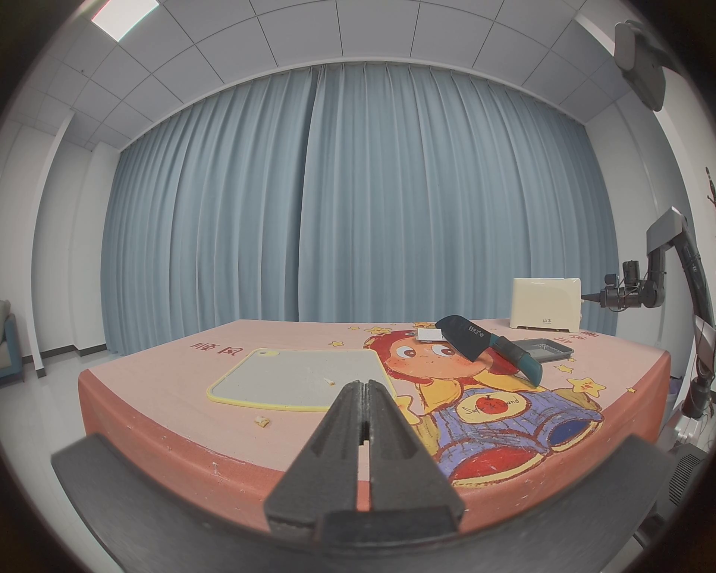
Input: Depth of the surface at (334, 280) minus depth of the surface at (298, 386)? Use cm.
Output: About 89.6 centimetres
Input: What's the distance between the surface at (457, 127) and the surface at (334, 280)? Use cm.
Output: About 147.2 centimetres
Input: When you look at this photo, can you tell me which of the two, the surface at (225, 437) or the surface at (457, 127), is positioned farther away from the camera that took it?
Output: The surface at (457, 127)
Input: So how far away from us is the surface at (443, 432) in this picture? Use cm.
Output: About 15.5 centimetres
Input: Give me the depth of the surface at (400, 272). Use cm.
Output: About 113.6 centimetres
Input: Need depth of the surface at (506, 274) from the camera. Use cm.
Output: About 112.2 centimetres
